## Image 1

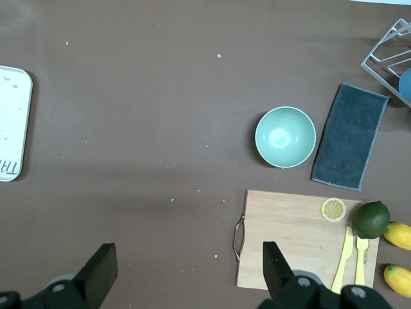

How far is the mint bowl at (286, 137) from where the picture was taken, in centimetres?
57.1

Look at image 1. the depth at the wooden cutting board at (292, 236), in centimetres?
58.2

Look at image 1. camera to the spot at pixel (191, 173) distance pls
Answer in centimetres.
58.9

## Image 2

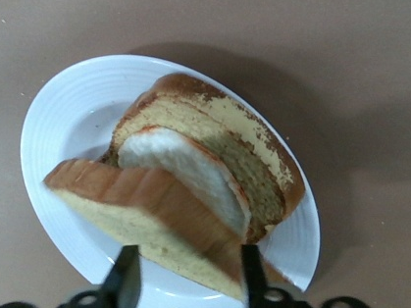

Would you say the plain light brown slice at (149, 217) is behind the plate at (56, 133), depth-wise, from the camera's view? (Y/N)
N

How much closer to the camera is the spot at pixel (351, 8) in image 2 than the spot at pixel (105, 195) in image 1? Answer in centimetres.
40.8

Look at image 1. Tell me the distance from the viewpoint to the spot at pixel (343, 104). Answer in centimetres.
57.7

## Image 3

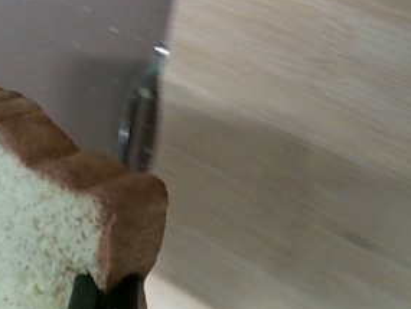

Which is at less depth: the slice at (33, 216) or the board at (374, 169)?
slice

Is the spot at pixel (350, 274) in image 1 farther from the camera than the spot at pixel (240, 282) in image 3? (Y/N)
Y

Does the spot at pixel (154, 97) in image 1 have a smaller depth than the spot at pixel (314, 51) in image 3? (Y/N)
N

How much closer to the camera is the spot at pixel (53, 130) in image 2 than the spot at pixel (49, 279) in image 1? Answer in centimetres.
34.4

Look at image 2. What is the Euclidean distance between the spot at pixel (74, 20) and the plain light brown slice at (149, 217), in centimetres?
15.6

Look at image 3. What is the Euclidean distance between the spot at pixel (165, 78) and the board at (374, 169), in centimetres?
9.7

